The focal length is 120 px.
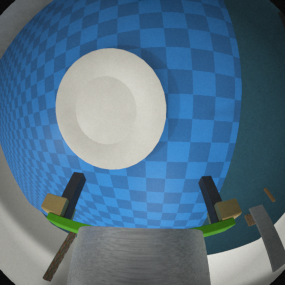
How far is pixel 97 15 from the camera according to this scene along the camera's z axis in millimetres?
120

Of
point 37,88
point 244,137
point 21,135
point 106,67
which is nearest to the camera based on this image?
point 106,67

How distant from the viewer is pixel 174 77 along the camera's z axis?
15.4 centimetres

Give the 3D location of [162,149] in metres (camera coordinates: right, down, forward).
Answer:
(0.034, 0.011, 0.199)

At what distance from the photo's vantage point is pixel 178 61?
143 mm

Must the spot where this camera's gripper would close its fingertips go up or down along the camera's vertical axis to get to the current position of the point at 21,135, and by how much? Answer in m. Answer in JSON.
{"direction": "up", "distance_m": 0.057}

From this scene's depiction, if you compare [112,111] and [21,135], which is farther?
[21,135]

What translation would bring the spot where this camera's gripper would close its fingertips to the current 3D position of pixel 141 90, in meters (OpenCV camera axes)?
(-0.002, -0.106, 0.065)

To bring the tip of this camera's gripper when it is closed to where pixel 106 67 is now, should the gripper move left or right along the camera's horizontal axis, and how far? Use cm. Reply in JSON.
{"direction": "left", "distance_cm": 5.6}

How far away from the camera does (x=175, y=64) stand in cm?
14.5

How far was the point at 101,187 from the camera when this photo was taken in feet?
0.855

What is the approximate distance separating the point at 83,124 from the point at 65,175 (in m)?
0.184

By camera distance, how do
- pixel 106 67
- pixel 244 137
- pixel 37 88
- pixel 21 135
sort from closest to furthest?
pixel 106 67 < pixel 37 88 < pixel 21 135 < pixel 244 137

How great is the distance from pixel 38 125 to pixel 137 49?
11.90 inches

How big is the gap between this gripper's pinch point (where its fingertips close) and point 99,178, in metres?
0.191

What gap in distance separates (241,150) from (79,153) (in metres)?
1.455

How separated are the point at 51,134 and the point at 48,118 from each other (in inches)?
1.63

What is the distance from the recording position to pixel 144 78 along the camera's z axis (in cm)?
14.9

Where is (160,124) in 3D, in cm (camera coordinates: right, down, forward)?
(2.6, -2.6, 16.6)

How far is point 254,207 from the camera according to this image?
1.234 meters

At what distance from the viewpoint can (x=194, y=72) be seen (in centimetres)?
14.5

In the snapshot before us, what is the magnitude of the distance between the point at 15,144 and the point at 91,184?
0.450 m

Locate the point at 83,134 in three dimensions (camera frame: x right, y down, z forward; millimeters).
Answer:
(-114, -16, 209)

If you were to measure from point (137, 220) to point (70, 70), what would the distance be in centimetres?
39.5

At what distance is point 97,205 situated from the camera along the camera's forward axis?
298 mm
